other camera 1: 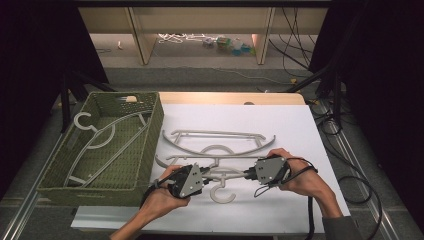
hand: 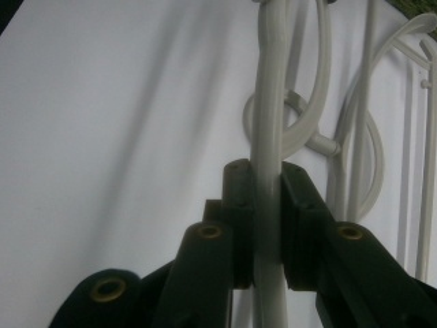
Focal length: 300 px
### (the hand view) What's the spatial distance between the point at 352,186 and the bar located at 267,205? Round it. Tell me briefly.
Just about 18 cm.

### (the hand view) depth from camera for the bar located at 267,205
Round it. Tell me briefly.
Its depth is about 9 cm.

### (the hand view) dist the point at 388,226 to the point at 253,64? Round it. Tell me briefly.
Looks like 18 cm.

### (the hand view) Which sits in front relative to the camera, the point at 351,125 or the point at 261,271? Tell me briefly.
Closer: the point at 261,271

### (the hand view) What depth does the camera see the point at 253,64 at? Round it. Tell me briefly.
Maybe 23 cm.

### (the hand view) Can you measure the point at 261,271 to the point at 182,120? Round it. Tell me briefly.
About 13 cm.

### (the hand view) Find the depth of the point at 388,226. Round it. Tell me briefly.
Estimated at 25 cm.

